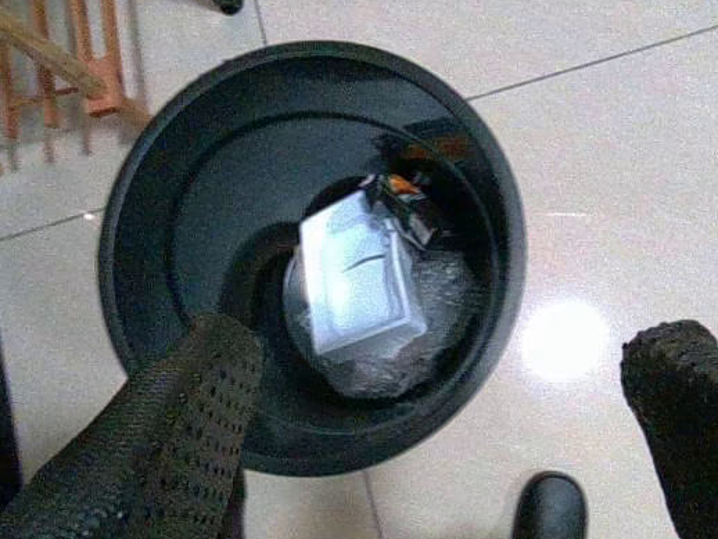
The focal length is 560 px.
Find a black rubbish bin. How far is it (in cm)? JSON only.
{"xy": [261, 139], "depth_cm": 41.2}
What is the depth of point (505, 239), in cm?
30.5
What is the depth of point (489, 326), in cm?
30.4
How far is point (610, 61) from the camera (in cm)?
54.9
